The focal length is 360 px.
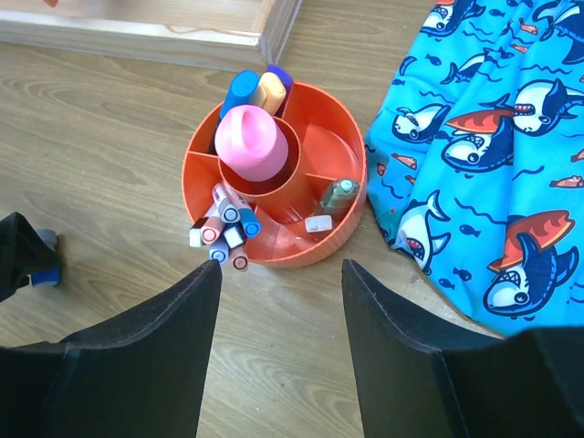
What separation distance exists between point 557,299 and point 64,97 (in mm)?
620

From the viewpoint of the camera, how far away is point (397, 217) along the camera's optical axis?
315 mm

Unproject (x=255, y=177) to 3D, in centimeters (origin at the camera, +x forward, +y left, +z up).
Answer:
(24.4, 2.7, 2.9)

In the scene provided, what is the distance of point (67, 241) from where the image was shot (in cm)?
43.6

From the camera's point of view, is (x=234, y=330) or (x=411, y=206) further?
(x=234, y=330)

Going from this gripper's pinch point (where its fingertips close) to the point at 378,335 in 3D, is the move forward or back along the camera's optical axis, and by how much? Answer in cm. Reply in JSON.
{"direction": "back", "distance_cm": 6.2}

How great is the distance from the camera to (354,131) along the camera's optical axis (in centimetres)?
28.3

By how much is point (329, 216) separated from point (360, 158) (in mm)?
53

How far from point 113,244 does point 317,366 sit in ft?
0.891

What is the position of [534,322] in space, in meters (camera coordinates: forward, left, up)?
(0.255, -0.173, -0.073)

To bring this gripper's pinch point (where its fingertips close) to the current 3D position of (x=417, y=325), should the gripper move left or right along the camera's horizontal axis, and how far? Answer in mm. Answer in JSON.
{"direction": "right", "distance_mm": 34}

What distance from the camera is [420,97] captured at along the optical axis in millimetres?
355

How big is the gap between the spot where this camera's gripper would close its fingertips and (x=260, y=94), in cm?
15.1

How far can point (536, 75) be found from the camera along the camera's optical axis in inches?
11.65

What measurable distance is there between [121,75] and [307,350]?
43.5 centimetres

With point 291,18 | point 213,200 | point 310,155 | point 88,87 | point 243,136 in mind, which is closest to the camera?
point 243,136

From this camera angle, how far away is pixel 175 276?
384 mm

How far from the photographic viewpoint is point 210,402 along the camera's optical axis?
33.9 cm

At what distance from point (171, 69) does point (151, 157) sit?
124 mm

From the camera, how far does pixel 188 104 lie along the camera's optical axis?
0.442 metres

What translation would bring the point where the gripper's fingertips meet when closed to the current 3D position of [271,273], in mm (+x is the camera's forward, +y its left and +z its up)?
(208, 17, -32)

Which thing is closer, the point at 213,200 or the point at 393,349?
the point at 393,349

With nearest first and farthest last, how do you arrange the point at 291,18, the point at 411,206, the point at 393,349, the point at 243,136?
1. the point at 393,349
2. the point at 243,136
3. the point at 411,206
4. the point at 291,18

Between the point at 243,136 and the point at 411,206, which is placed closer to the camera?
the point at 243,136

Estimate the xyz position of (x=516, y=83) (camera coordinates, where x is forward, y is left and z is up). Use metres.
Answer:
(0.311, -0.195, 0.121)

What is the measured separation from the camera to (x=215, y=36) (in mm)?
388

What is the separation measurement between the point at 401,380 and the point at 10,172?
606mm
